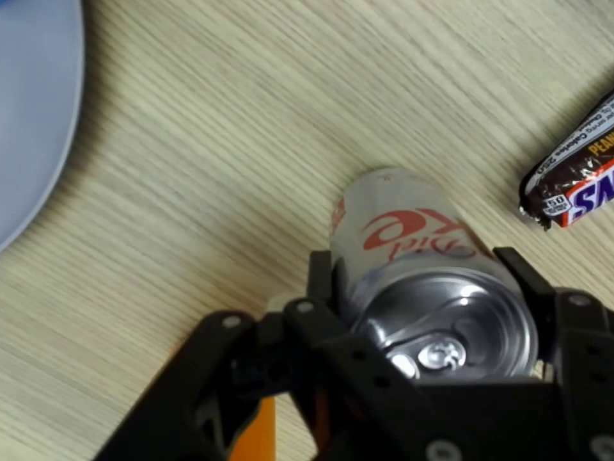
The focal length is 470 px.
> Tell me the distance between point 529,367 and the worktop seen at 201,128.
approximately 162 millimeters
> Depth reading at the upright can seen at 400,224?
approximately 150 millimeters
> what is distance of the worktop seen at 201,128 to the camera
approximately 213 millimeters
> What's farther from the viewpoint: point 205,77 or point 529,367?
point 205,77
